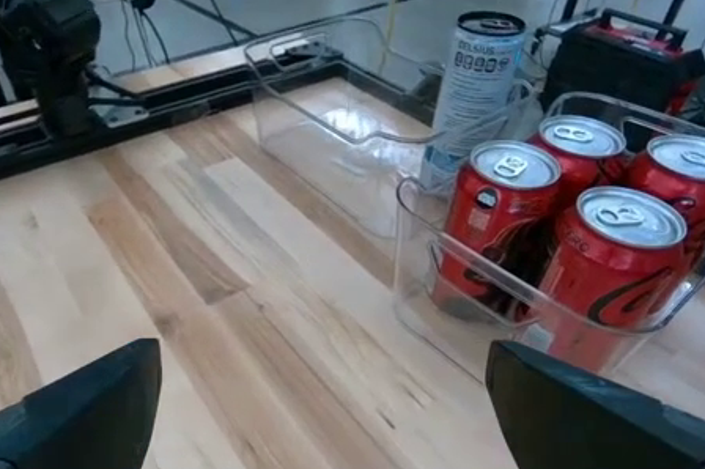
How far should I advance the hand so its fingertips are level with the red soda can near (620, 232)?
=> Looks like 0.166 meters.
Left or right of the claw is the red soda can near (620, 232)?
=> Should be right.
